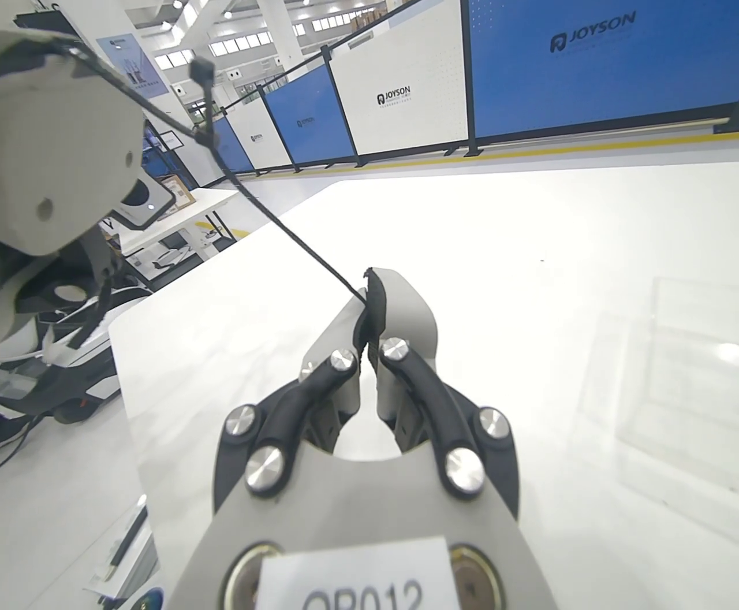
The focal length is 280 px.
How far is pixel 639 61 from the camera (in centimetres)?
140.7

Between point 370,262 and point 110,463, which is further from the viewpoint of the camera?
point 110,463

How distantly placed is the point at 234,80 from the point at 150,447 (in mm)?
6381

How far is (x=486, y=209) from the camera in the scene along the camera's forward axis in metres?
0.363

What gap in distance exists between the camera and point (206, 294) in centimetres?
41.5

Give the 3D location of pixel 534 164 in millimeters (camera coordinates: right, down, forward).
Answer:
(1057, -843, 1725)

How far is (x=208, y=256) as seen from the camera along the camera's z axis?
1382 mm

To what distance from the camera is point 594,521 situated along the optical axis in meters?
0.122

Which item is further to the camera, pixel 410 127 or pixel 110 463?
pixel 410 127

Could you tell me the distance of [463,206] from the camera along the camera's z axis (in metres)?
0.390

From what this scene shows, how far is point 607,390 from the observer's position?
16.1cm

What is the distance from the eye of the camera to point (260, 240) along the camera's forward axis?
20.77 inches

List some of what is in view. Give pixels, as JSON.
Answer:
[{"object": "clear plastic tray", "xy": [663, 369]}]

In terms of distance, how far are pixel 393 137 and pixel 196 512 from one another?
2.965 metres

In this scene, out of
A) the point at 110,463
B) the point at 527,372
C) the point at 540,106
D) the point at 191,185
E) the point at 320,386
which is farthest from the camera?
the point at 191,185

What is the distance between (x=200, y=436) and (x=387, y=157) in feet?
9.885

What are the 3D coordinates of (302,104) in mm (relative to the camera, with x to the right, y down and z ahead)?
(-816, -2127, 2922)

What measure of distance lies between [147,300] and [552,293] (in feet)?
2.014
